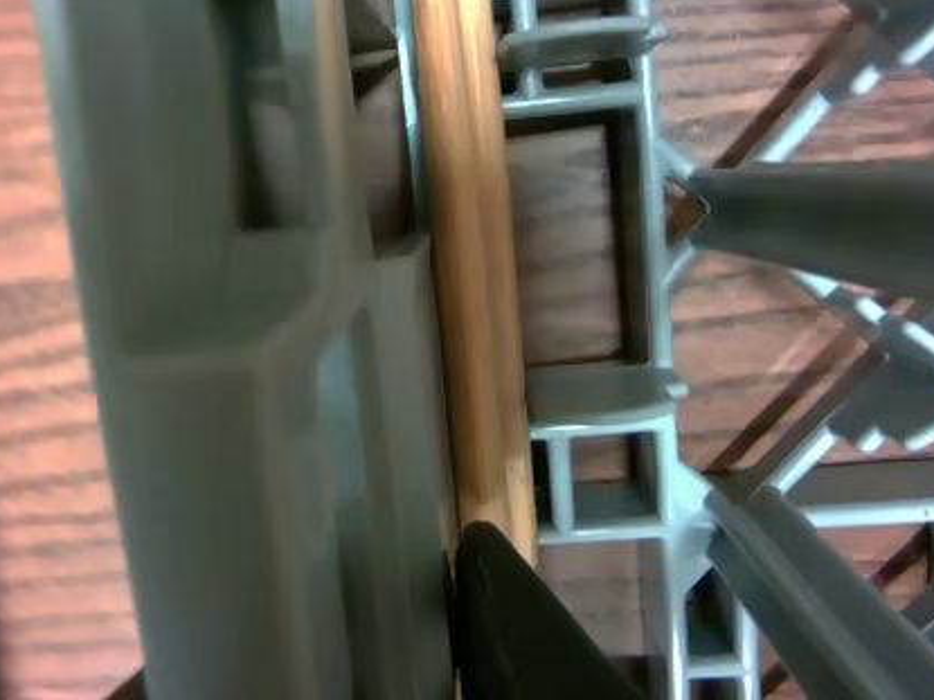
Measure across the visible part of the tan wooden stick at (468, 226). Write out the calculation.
Real size ≈ 1.1 cm
Endpoints: (432, 230), (509, 223)
Size in the image = √((509 − 432)² + (230 − 223)²) = 77 px
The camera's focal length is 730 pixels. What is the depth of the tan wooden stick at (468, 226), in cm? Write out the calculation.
Depth = focal length × real size ÷ size in the image = 730 × 1.1 ÷ 77 = 10.4 cm
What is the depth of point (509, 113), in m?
0.123
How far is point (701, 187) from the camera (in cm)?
12.3
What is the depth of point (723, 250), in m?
0.123
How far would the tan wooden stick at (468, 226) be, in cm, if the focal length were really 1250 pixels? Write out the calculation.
Depth = focal length × real size ÷ size in the image = 1250 × 1.1 ÷ 77 = 17.9 cm
